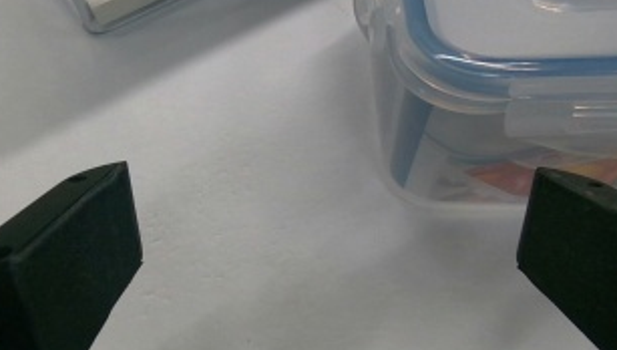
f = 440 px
Input: Tell me by how much the spot at (364, 167) is farther from the camera than the spot at (491, 109). Answer in a sentence.
Output: The depth gap between the spot at (491, 109) and the farther spot at (364, 167) is 63 millimeters.
Input: Along the viewing direction, how far away is the spot at (609, 147)? Answer in a sentence.
Output: The spot at (609, 147) lies at roughly 109 millimeters from the camera.
Input: The spot at (282, 155) nearer to the lens than the spot at (324, 256)? (Y/N)
Output: N
Input: Kindly provide the distance between the spot at (282, 155) and the spot at (364, 167). Answer in a sentence.
Output: The actual distance between the spot at (282, 155) and the spot at (364, 167) is close to 31 millimeters.
